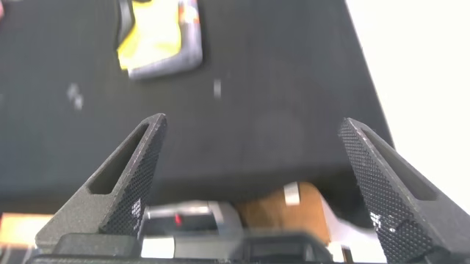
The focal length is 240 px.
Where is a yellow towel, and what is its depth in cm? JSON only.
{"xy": [150, 41], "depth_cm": 45.8}
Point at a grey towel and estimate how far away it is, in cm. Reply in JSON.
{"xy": [176, 64], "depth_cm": 49.1}
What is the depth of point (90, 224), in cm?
6.9
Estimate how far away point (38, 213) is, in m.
0.51
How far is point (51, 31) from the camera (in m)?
0.64
